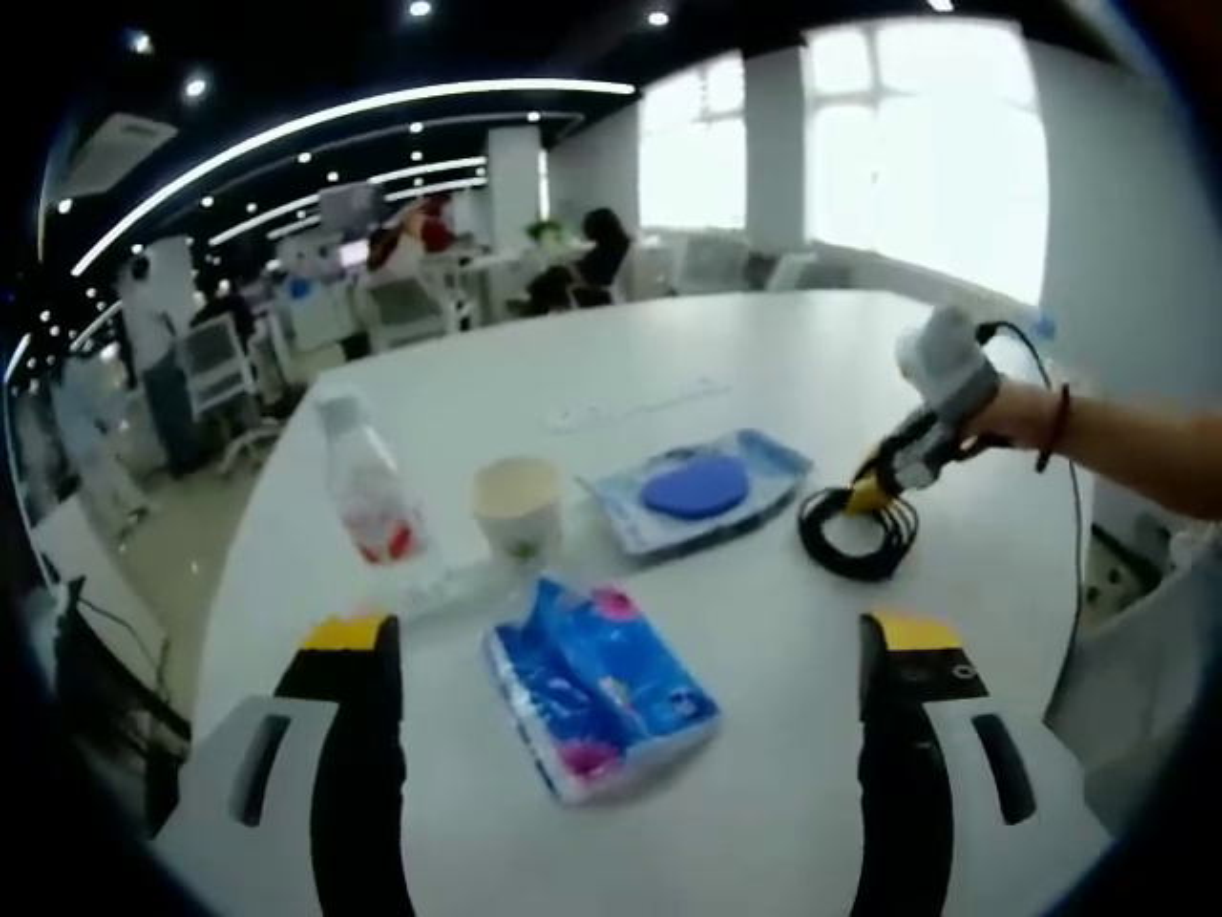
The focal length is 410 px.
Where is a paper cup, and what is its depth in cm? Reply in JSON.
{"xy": [516, 495], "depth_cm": 27.1}
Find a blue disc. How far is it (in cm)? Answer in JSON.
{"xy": [711, 486], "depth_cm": 37.4}
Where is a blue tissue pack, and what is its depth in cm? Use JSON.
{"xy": [604, 705], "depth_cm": 18.5}
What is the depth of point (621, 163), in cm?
401.2
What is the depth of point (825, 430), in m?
0.477
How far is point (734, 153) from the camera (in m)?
2.692
